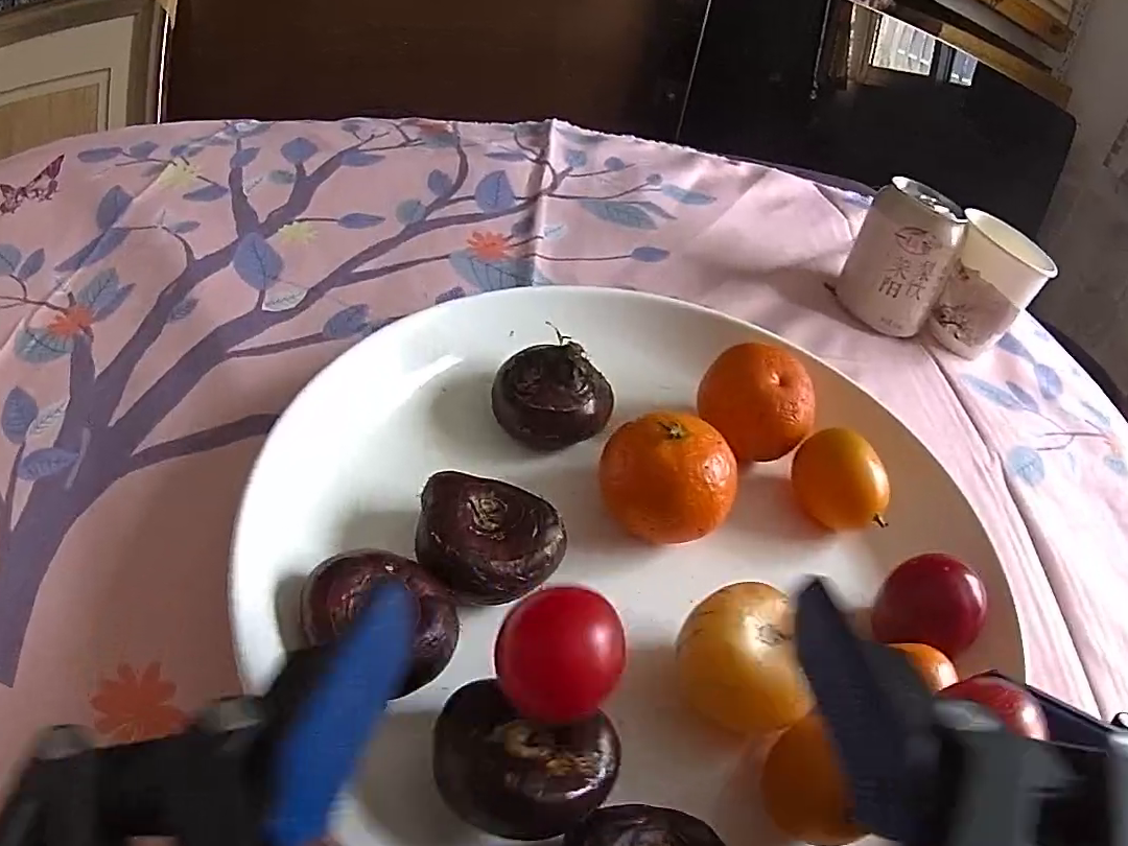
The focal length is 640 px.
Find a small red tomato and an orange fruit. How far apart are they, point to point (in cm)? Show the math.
Small red tomato: pixel (561, 644), depth ~ 11.9 cm
Orange fruit: pixel (665, 466), depth ~ 19.3 cm
Difference across the image ~ 4.1 cm
Depth difference = 19.3 - 11.9 = 7.4 cm
Total distance = sqrt(difference across the image**2 + depth difference**2) = sqrt(4.1**2 + 7.4**2) = 8.5 cm
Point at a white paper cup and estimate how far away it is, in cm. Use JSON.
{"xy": [996, 277], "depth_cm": 33.4}
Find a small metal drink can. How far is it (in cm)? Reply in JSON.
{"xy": [903, 254], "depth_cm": 33.8}
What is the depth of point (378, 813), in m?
0.12
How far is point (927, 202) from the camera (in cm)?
33.8
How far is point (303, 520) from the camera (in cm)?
16.6
